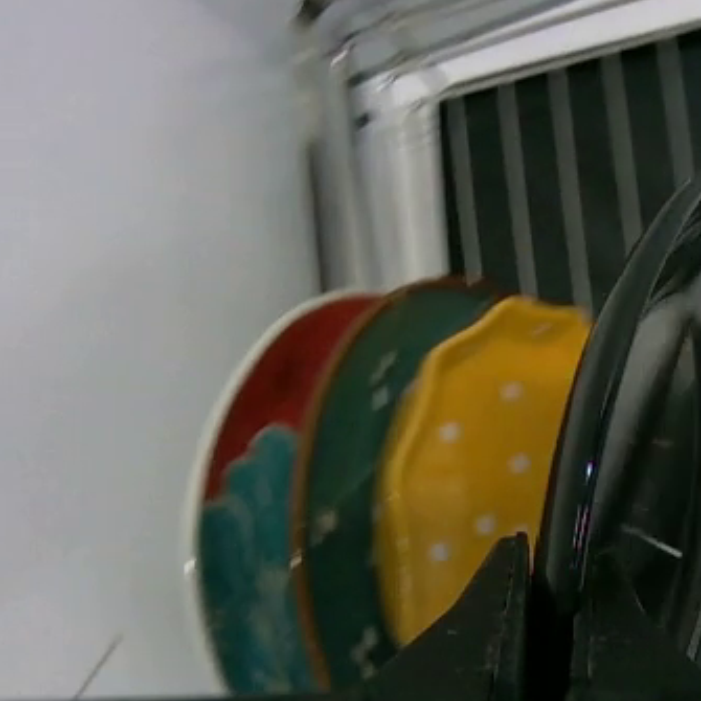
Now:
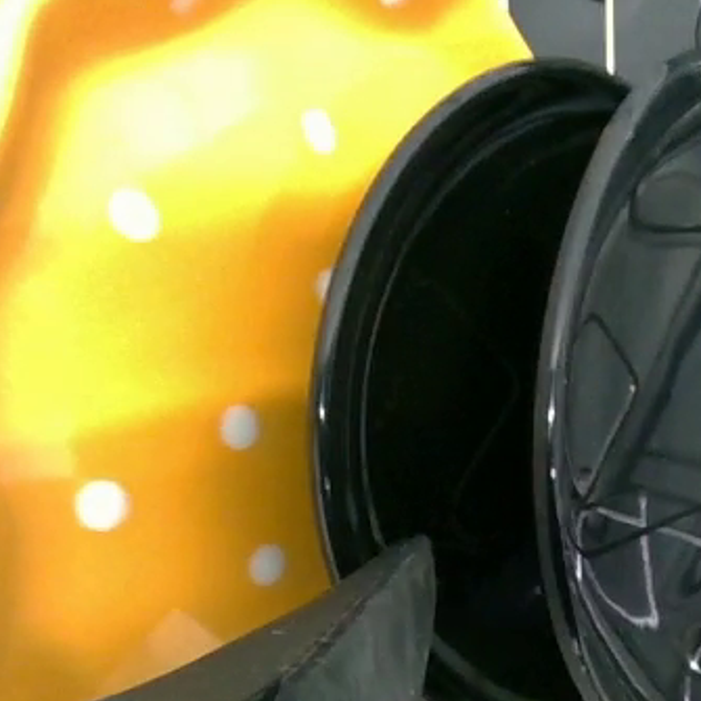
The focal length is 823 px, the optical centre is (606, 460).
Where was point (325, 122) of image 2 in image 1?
[514, 389]
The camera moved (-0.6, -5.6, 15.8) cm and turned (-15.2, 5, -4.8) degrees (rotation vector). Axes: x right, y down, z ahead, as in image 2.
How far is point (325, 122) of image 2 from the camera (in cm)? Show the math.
Match in image 1: (514, 389)
Lens distortion: small
Corrected for the turn = (514, 389) rotated by (15.2, -5, 4.8) degrees = (448, 144)
Parallax in x = 448 - 325 = 123 px
Pixels from centre = 448 - 606 = -158 px
Depth = (focal length * move right - pixels from centre * move ahead) / parallax = (823 * (-0.6) - (-158) * 15.8) / 123 = (-493.8 - (-2496.4)) / 123 = 2002.6 / 123 = 16.3 cm
